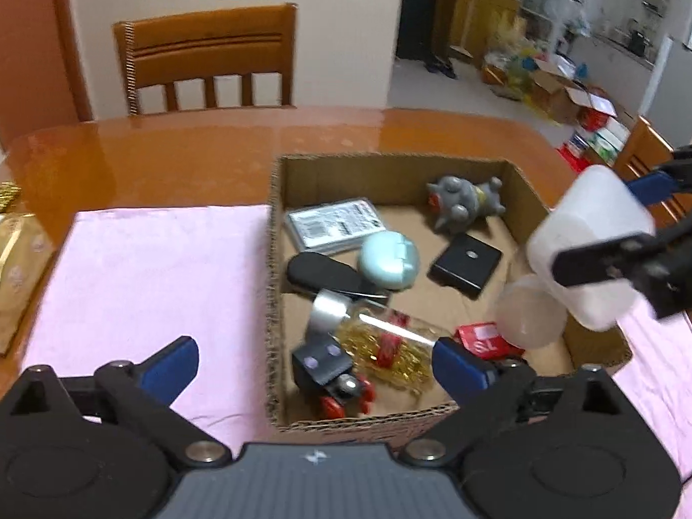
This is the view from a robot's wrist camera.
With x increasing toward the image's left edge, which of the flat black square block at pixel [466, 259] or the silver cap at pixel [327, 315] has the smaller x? The flat black square block
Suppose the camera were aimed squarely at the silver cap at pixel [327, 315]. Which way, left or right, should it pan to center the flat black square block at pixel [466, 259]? Right
